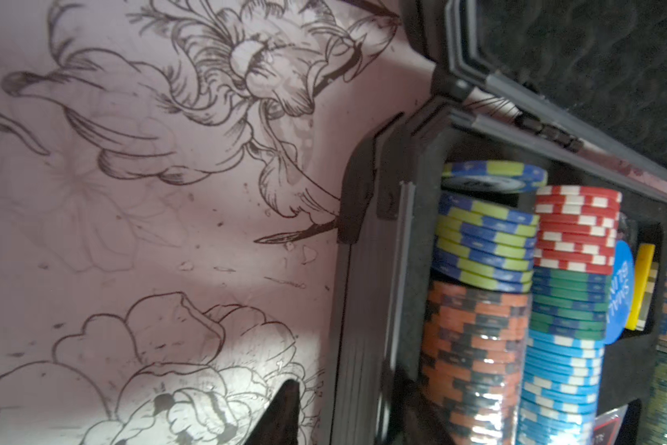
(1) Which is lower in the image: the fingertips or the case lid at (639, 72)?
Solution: The fingertips
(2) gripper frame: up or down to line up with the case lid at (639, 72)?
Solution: Up
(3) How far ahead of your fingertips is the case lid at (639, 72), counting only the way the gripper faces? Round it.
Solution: 8 cm
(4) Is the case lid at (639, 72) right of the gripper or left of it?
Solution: Right
